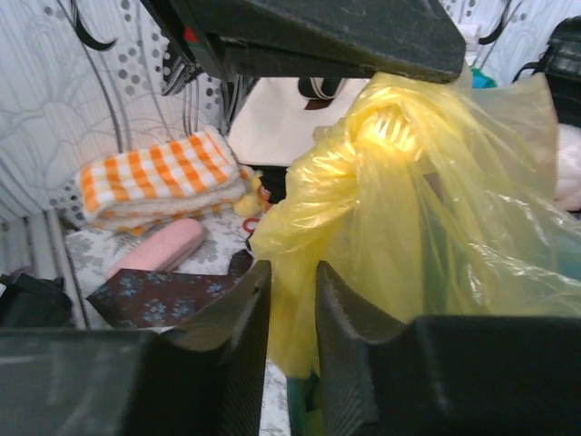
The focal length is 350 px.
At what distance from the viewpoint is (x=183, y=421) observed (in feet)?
0.157

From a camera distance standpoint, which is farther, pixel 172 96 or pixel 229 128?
pixel 229 128

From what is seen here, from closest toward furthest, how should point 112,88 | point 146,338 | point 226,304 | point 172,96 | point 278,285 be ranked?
point 146,338
point 226,304
point 278,285
point 112,88
point 172,96

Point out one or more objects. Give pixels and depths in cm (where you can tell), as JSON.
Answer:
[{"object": "pink case", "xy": [155, 255], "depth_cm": 51.3}, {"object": "bag", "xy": [363, 209]}]

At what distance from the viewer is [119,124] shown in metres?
0.608

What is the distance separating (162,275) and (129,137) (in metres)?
0.287

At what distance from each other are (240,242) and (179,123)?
26.7 centimetres

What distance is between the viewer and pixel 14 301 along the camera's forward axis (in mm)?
319

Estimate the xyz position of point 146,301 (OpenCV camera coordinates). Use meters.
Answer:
(-0.196, 0.105, 0.473)

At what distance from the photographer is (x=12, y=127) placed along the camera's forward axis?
0.522 metres

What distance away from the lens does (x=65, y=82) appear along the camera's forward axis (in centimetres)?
52.4

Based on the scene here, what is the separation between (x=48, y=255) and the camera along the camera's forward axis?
1.796ft

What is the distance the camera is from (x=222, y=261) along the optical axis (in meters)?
0.558

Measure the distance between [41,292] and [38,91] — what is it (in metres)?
0.343

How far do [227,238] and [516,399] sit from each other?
579mm

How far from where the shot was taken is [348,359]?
6.2cm

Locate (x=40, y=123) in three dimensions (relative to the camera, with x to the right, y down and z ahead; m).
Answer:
(-0.389, -0.155, 0.539)
